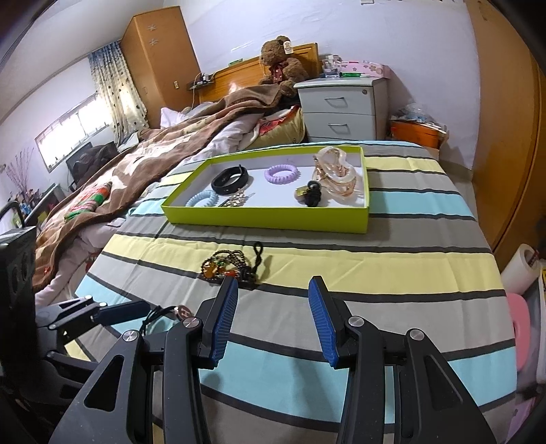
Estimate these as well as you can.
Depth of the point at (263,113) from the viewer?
Looks like 98.4 centimeters.

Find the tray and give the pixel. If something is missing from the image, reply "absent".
(266,223)

